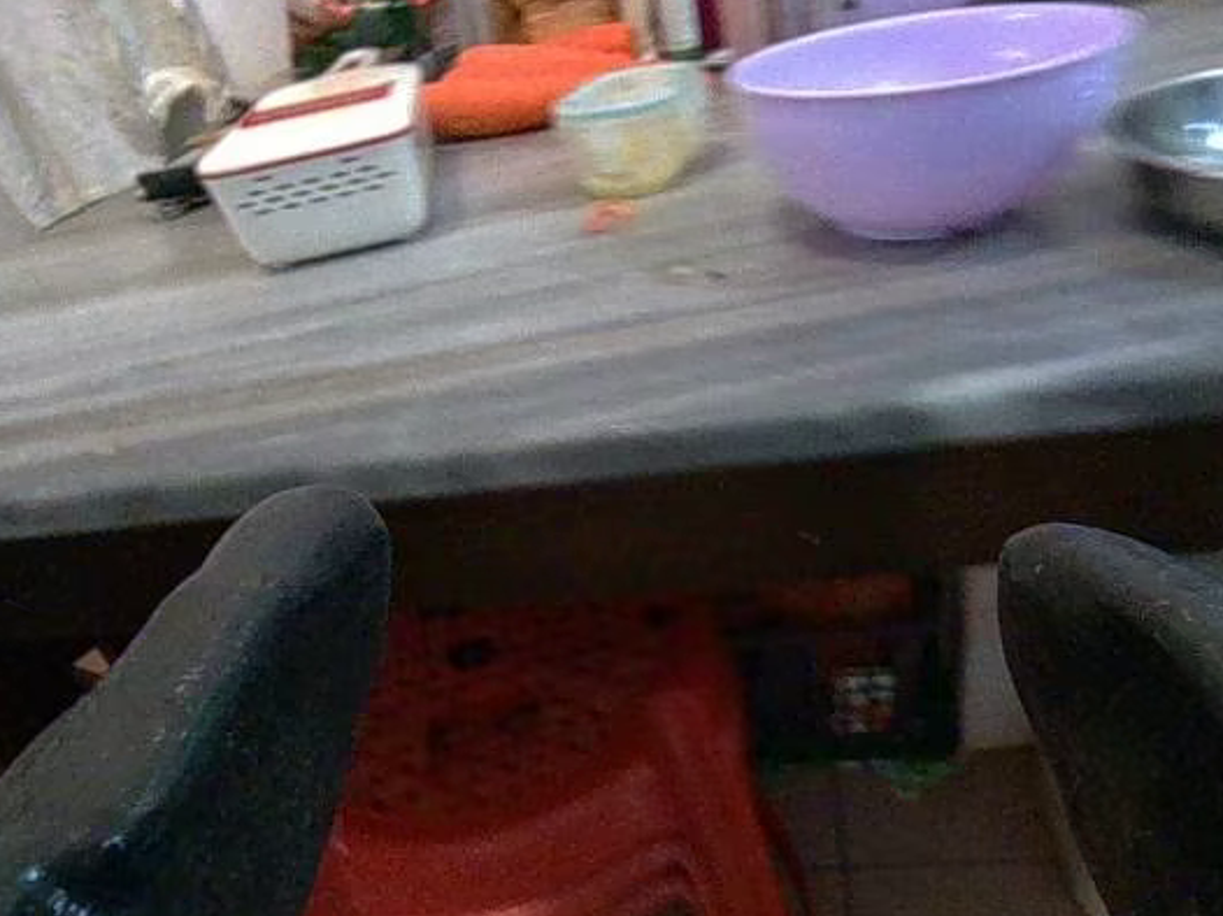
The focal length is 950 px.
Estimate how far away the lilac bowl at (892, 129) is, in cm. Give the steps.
True span: about 12.4 cm
Edges: (757, 149), (1111, 98)
Span in the image = sqrt((1111 - 757)^2 + (149 - 98)^2) = 358 px
Distance from the camera = focal length * true span / span in the image = 950 * 12.4 / 358 = 32.9 cm
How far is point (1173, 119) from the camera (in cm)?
36.6
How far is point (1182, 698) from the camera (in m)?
0.072
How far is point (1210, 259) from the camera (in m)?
0.308
